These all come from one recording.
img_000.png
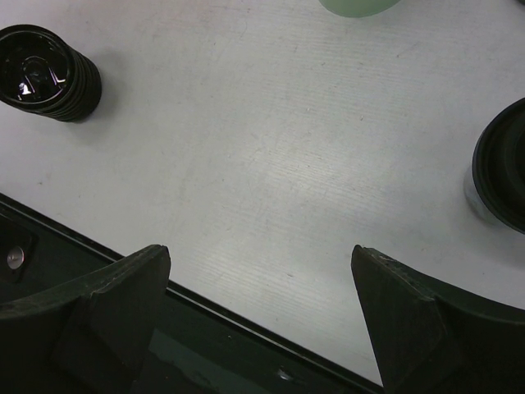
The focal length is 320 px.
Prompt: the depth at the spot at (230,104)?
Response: around 358 mm

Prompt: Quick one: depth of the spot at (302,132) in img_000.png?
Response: around 328 mm

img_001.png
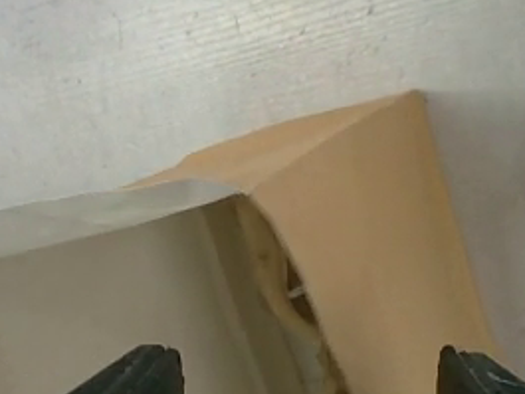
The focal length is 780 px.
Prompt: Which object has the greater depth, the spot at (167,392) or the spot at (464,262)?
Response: the spot at (464,262)

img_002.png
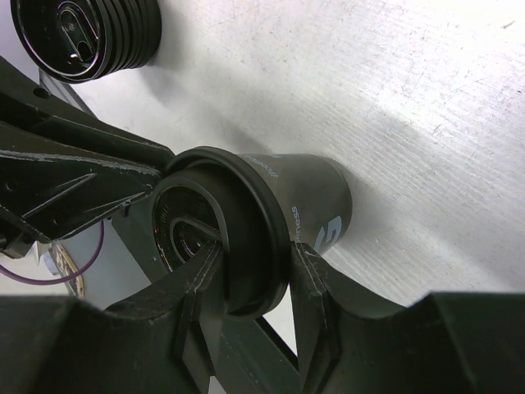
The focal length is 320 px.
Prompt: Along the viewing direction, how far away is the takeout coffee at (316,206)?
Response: around 171 mm

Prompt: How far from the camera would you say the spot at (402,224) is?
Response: around 190 mm

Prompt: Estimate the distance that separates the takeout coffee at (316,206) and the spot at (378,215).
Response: around 53 mm

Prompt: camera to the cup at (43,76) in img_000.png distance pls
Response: around 351 mm

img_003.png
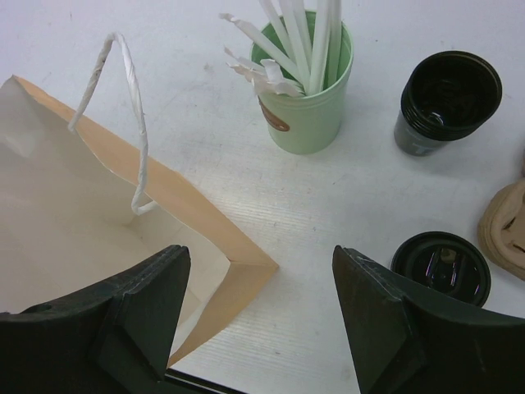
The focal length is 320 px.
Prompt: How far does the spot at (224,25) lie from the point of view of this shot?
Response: around 531 mm

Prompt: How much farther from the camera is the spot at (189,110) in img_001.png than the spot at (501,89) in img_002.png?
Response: 288 mm

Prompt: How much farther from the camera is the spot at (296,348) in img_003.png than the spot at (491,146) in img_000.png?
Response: 223 mm

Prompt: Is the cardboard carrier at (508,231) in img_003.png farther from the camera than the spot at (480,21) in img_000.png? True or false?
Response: true

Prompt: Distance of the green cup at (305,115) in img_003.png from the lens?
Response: around 348 mm

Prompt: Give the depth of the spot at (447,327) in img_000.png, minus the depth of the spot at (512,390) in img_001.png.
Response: -33 mm

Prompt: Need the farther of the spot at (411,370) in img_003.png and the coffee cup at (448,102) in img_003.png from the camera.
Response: the coffee cup at (448,102) in img_003.png

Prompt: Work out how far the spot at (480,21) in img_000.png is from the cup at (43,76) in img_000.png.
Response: around 443 mm

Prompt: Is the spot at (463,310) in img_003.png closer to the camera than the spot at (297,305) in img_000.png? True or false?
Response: true

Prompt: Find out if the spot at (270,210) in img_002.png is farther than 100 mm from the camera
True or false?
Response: true

